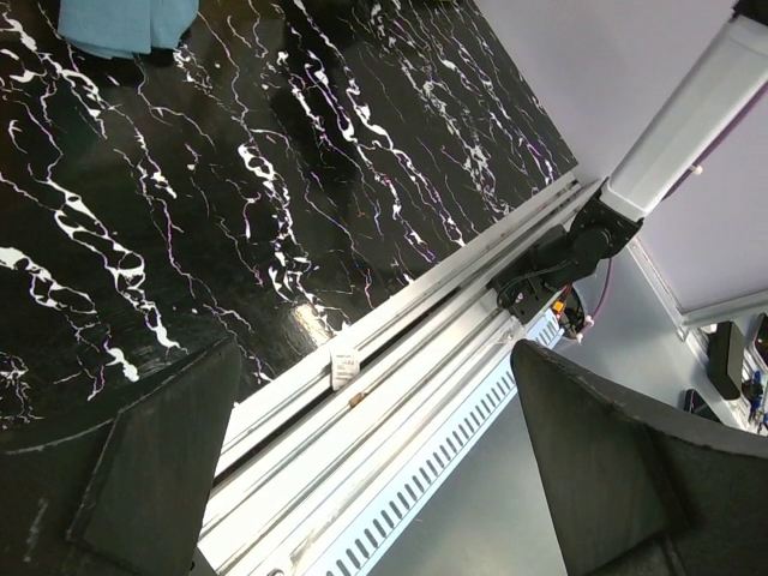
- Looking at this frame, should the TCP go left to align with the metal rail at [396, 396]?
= no
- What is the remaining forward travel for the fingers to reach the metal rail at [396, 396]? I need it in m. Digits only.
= 0.132
